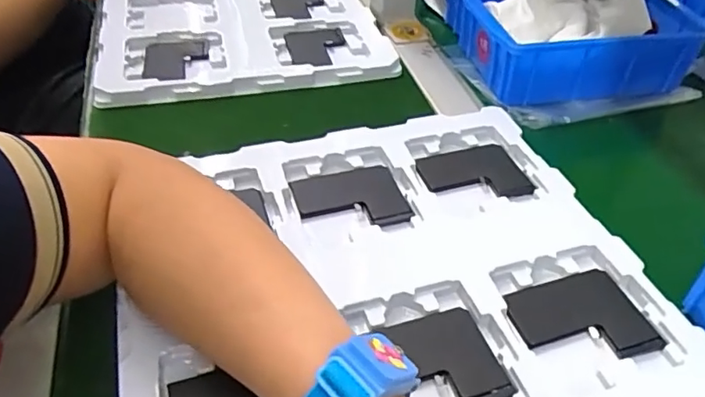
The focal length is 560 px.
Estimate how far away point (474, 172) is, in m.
0.437
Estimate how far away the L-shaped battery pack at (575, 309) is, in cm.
34.1
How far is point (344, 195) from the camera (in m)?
0.411
